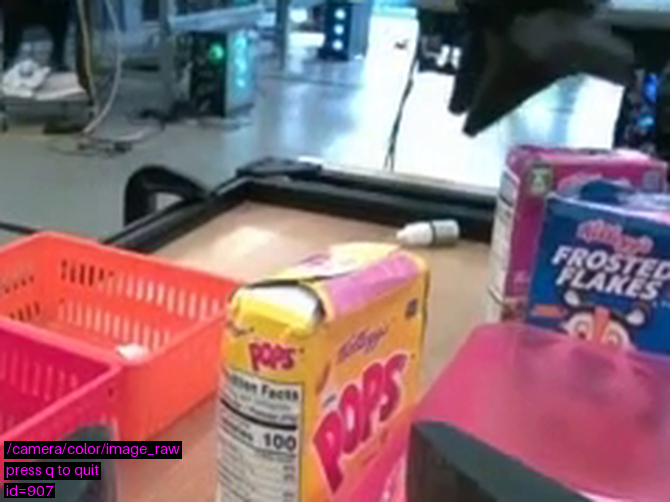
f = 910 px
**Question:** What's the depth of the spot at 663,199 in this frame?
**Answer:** 0.43 m

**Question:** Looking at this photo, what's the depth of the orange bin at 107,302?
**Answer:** 0.50 m

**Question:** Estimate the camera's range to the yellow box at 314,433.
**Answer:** 0.29 m

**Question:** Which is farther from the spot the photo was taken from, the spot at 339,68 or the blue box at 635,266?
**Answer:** the spot at 339,68

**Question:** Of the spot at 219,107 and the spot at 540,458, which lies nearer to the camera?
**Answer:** the spot at 540,458

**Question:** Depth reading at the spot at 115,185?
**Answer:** 3.55 m

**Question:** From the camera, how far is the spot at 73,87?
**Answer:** 4.35 m

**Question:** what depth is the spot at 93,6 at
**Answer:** 4.24 m

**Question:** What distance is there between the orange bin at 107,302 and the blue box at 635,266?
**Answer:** 0.27 m

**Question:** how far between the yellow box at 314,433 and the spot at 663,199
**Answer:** 0.22 m

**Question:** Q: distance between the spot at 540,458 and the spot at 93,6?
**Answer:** 4.20 m

